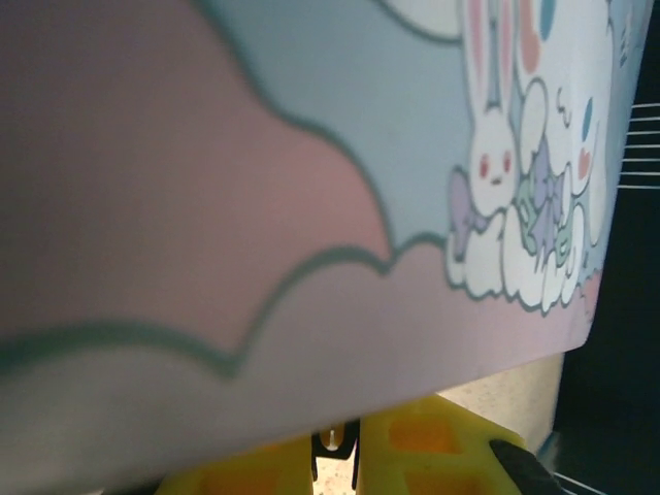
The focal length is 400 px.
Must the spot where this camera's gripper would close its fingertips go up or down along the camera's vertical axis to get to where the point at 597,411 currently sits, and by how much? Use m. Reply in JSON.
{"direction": "down", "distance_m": 0.200}

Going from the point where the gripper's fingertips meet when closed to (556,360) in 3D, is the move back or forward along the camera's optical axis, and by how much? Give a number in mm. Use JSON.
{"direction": "forward", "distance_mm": 418}

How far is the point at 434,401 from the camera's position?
0.244ft

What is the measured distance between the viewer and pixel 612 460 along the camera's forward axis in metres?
0.550

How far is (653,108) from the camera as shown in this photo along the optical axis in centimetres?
53.8

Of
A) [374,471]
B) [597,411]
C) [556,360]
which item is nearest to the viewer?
[374,471]

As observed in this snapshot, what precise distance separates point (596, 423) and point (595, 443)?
2.9 centimetres

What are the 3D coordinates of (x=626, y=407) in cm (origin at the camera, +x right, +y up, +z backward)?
(40.5, -22.0, -54.3)

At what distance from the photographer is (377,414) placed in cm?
7.0

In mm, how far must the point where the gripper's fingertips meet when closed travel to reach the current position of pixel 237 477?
38

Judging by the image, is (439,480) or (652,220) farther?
(652,220)

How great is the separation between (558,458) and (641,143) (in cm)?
46.6

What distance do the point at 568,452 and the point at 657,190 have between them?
39.0cm

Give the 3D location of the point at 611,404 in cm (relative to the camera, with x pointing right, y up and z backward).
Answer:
(39.2, -22.0, -55.4)

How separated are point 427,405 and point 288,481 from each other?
0.095 feet

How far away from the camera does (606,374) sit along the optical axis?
55.8cm

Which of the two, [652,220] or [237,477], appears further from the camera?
[652,220]

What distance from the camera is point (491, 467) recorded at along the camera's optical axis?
0.055 meters

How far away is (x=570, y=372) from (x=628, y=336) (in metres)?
0.092

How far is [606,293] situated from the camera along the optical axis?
56.2 centimetres

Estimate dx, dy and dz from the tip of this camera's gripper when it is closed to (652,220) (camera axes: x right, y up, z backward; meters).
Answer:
(0.432, 0.070, -0.440)

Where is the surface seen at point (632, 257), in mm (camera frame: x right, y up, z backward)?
(416, -14, -545)

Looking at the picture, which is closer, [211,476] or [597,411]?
[211,476]

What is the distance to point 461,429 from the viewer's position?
0.216ft

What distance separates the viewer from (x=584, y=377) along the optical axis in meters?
0.575

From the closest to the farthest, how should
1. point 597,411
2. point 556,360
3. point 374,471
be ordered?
1. point 374,471
2. point 556,360
3. point 597,411

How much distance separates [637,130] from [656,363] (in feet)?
1.035
